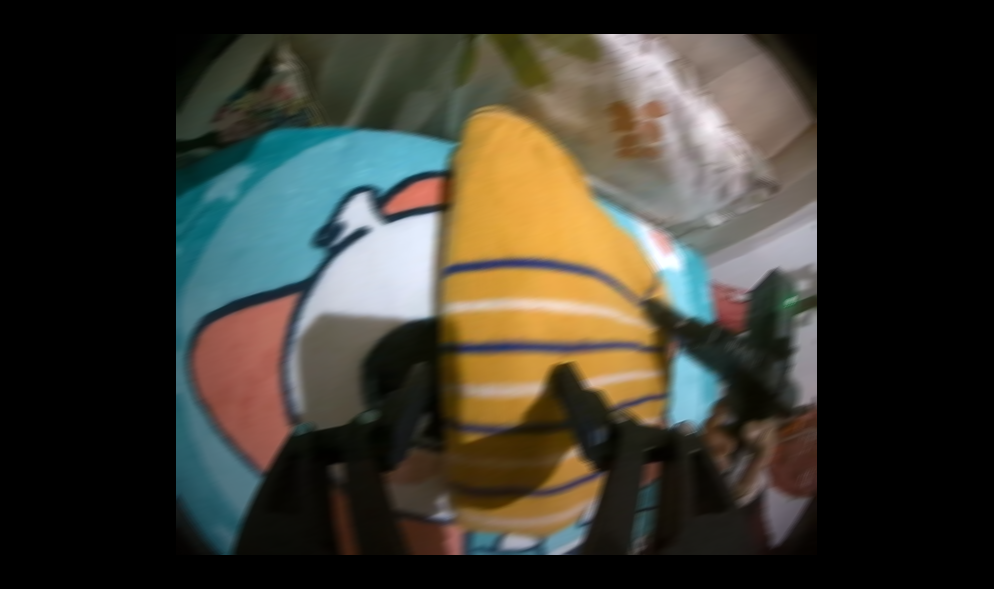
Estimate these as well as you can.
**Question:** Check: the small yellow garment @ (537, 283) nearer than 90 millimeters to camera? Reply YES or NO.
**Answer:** NO.

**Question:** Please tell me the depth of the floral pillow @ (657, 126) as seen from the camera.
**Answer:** The distance from the camera to the floral pillow @ (657, 126) comes out to 146 millimeters.

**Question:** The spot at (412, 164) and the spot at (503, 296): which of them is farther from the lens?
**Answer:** Depth comparison of the spot at (412, 164) and the spot at (503, 296): the farther is the spot at (412, 164).

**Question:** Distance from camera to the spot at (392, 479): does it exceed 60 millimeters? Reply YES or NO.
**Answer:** YES.

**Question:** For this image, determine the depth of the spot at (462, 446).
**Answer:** The spot at (462, 446) appears at a camera distance of 107 millimeters.

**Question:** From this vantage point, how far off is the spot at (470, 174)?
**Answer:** The spot at (470, 174) is at a depth of 137 millimeters.

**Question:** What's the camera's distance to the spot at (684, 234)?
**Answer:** Relative to the camera, the spot at (684, 234) sits at a depth of 366 millimeters.

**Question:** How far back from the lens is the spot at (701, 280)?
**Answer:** The estimated depth of the spot at (701, 280) from the camera is 398 millimeters.

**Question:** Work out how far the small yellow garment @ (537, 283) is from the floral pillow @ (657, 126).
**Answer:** The distance from the small yellow garment @ (537, 283) to the floral pillow @ (657, 126) is 202 millimeters.

